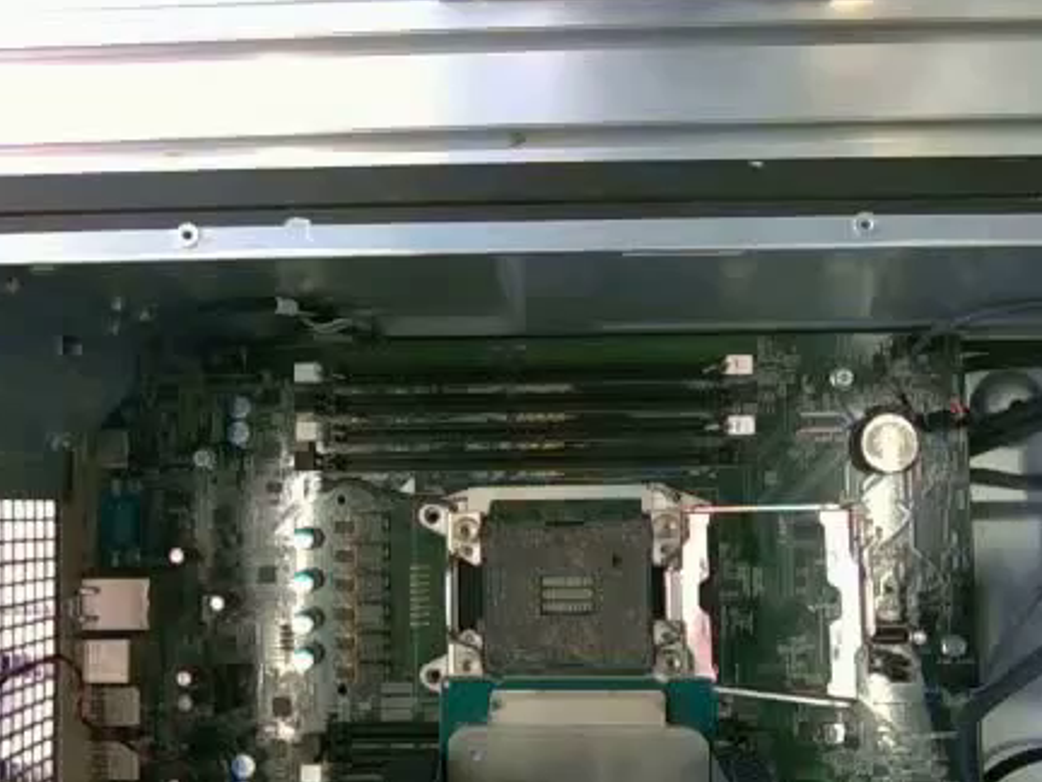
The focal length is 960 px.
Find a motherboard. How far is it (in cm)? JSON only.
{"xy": [276, 479], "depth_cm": 34.0}
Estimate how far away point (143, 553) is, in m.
0.34
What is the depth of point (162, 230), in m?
0.20
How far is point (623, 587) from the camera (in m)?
0.33
